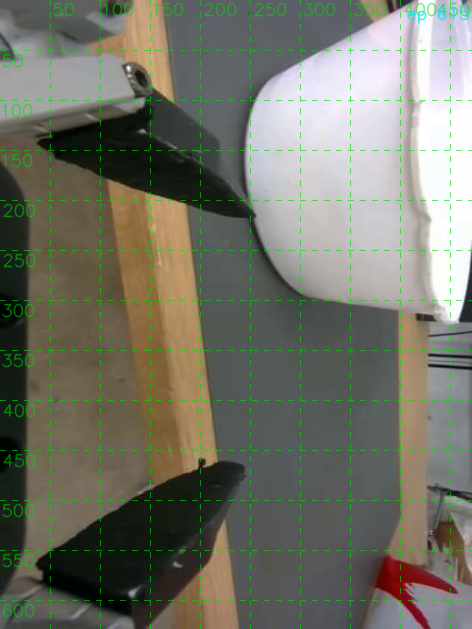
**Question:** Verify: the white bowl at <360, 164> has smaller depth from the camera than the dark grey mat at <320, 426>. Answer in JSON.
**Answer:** {"result": true}

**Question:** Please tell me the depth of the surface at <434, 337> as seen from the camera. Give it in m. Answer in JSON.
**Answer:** {"result_m": 2.743}

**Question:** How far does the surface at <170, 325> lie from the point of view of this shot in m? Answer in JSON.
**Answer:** {"result_m": 0.176}

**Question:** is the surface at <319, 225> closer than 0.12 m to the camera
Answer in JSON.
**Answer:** {"result": false}

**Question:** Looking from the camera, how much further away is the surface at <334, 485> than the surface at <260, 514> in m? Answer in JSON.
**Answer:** {"result_m": 0.102}

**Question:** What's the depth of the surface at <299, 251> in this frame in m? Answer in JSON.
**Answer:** {"result_m": 0.214}

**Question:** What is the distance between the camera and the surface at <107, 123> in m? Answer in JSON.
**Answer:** {"result_m": 0.076}

